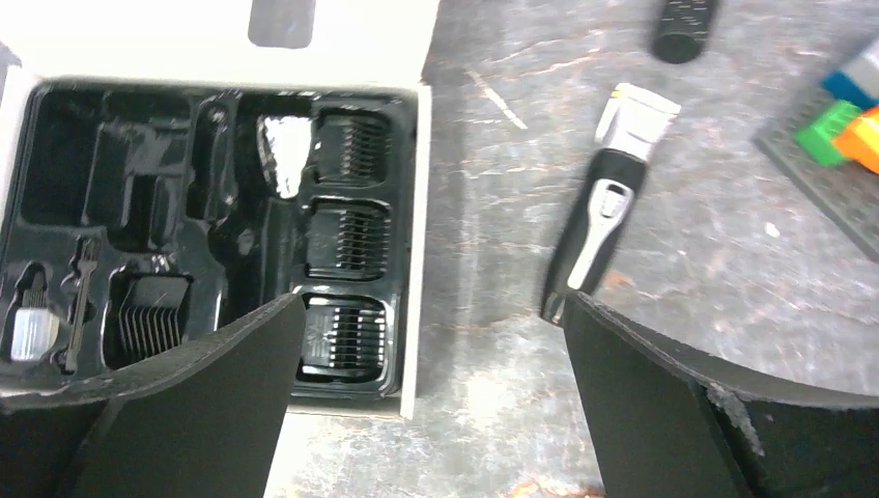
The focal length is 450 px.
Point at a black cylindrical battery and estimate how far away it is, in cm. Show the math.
Position in the image: (682, 51)
Edges: (659, 21), (707, 35)
Size in pixels = sqrt((707 - 659)**2 + (35 - 21)**2) = 50 px
Real size ~ 3.5 cm
Depth = focal length * real size / size in pixels = 450 * 3.5 / 50 = 31.5 cm
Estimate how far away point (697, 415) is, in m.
0.07
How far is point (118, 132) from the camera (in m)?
0.32
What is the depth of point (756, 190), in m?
0.34
